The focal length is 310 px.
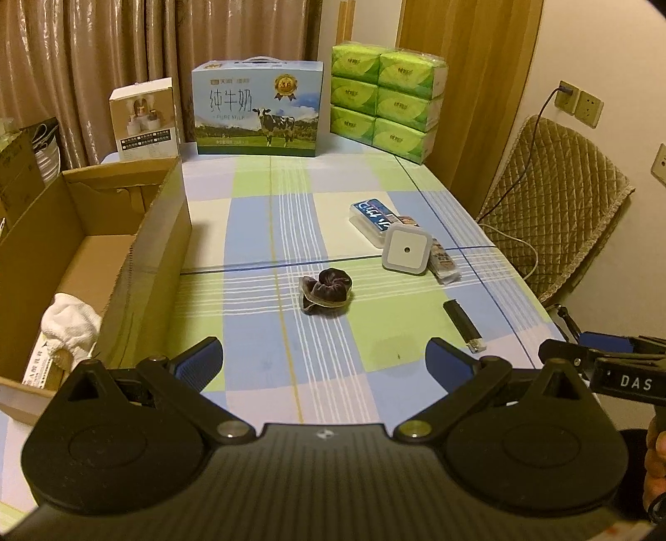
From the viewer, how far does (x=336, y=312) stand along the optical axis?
376 mm

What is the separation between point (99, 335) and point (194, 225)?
1.061 feet

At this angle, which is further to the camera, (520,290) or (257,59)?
(257,59)

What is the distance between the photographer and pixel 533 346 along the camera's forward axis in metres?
0.35

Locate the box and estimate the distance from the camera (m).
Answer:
(83, 258), 0.384 m

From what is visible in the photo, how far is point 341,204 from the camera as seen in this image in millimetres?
543

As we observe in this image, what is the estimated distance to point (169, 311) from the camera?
0.34 metres

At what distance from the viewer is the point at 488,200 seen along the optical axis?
0.95 metres

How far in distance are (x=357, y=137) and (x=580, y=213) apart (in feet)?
2.12

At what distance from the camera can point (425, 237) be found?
41.1 centimetres

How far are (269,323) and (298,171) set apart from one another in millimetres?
366

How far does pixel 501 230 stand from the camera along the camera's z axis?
92.3 centimetres

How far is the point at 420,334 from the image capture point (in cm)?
35.9

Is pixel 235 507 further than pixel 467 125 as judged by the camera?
No

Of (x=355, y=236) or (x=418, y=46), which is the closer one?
(x=355, y=236)

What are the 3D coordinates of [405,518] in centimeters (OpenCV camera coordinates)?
(1.3, 4.1, 3.6)

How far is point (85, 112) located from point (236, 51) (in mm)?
825

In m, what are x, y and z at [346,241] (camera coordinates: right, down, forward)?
(0.032, -0.035, 0.472)
